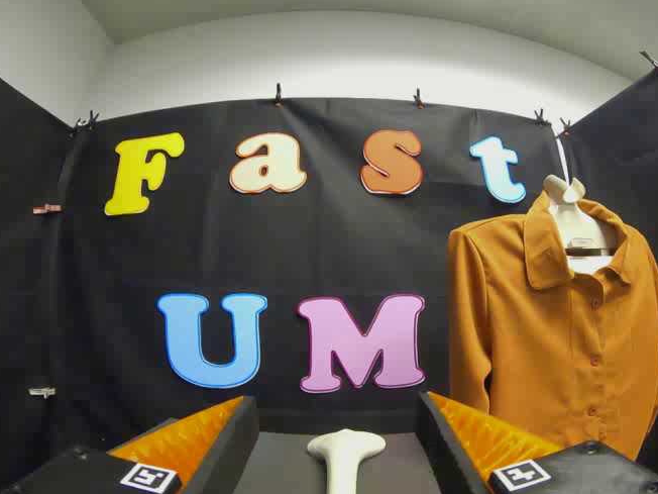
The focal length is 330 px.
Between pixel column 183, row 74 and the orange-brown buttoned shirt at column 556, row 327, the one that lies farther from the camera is pixel column 183, row 74.
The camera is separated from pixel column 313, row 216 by 96.4 centimeters.
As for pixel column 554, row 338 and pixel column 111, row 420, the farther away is pixel column 111, row 420.
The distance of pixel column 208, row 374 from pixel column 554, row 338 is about 88.6 centimeters.
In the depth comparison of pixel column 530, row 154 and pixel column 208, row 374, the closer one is pixel column 208, row 374.
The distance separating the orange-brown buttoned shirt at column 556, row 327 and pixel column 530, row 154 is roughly 97.0 centimeters.
